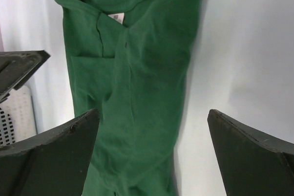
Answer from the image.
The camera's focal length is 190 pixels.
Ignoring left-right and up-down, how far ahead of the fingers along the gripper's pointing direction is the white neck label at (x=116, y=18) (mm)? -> Approximately 148 mm.
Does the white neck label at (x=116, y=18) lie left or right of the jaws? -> My answer: left.
